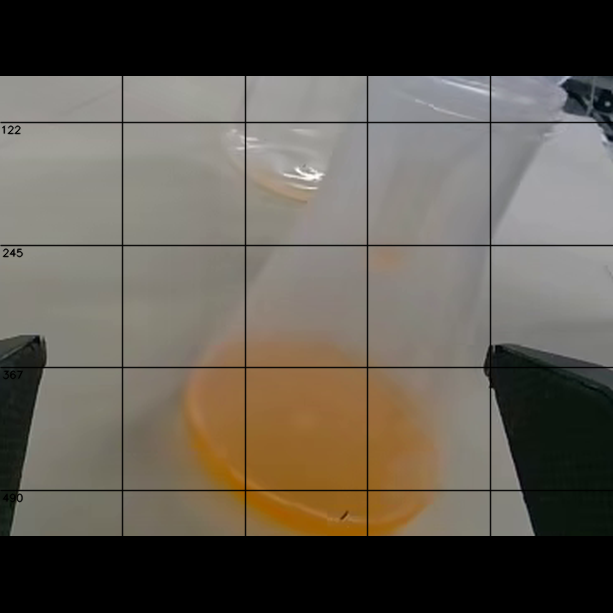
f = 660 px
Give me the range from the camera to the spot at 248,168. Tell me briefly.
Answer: 15.6 in or so.
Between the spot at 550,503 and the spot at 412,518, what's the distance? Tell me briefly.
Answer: They're about 4.9 in apart.
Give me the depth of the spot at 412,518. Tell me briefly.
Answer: I'd say 8.0 in.
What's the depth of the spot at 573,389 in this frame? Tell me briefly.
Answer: Estimated at 3.3 in.
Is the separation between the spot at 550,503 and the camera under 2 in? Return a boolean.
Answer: False
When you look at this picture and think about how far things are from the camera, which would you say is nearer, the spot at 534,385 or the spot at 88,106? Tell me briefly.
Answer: The spot at 534,385, by the look of it.
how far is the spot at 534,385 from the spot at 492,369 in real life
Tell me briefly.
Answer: Approximately 0.5 in.
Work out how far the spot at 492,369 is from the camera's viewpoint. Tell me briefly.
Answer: Estimated at 4.2 in.
